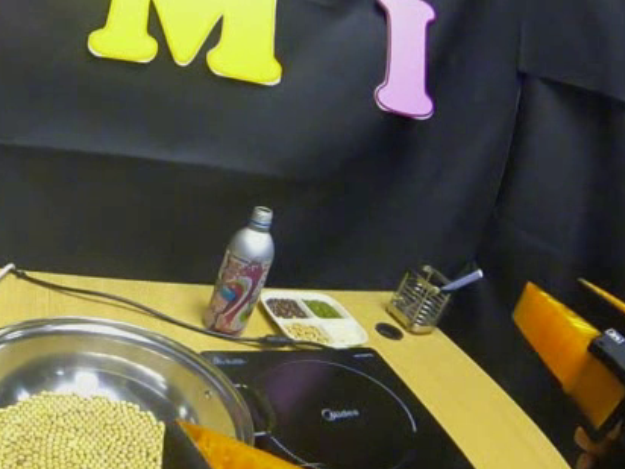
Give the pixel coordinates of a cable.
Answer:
(167, 319)

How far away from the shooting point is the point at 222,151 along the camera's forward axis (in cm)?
78.5

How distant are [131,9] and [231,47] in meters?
0.177

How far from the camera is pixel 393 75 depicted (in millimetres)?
929

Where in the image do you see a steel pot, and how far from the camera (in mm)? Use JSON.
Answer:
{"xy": [76, 352], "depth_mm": 390}

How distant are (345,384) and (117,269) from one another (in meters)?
0.456

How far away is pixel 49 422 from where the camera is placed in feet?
1.106

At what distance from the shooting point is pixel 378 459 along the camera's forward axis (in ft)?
1.363

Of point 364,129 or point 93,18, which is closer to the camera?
point 93,18

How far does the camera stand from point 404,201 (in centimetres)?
104.3

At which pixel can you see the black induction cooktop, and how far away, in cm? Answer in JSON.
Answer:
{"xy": [357, 416], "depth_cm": 46.8}

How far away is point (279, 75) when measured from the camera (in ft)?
2.634

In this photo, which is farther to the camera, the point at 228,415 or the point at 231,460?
the point at 228,415

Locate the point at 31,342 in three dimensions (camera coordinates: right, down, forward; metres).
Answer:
(-0.234, 0.110, 0.356)

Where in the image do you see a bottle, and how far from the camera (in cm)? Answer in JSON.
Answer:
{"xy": [243, 270], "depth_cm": 56.5}

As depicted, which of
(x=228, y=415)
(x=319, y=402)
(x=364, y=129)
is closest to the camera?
(x=228, y=415)

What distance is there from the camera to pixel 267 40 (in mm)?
764

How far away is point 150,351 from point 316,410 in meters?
0.177

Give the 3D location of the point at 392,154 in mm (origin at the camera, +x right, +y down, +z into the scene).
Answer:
(178, -179, 1011)

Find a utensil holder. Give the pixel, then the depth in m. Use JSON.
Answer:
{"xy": [420, 295], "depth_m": 0.784}

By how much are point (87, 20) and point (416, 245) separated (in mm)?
804

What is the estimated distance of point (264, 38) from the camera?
761 millimetres
